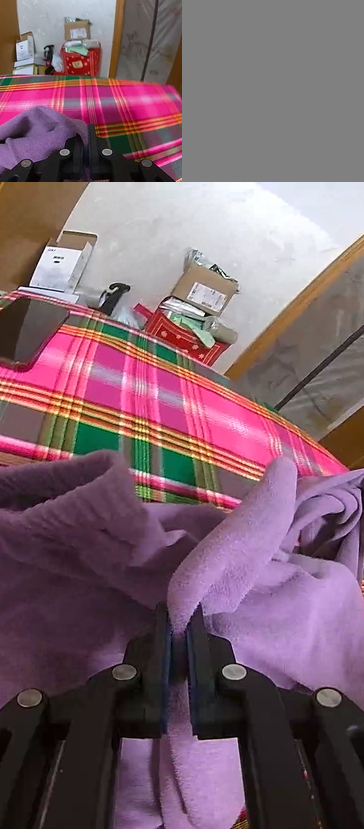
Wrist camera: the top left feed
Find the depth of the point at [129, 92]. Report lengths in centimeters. 30.5 cm
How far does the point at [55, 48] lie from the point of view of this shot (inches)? 45.4 in
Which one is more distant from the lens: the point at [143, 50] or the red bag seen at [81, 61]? the point at [143, 50]
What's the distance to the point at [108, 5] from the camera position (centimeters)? 86.5 cm
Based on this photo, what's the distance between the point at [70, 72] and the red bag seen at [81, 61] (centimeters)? 13.8 cm
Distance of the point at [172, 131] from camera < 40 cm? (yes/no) yes
